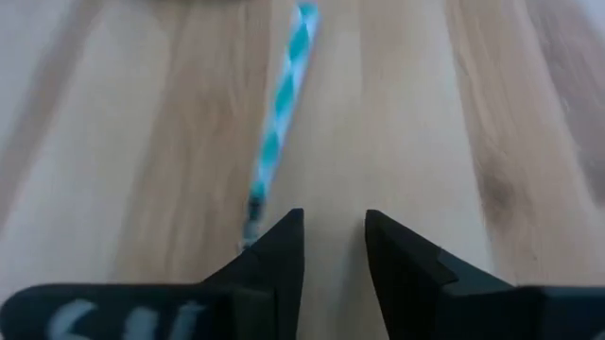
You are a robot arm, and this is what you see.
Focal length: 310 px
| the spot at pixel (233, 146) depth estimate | 12.0 cm |
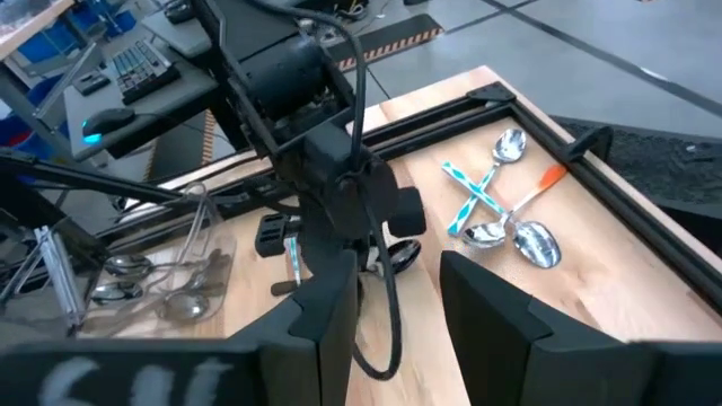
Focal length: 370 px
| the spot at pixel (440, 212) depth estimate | 50.0 cm |
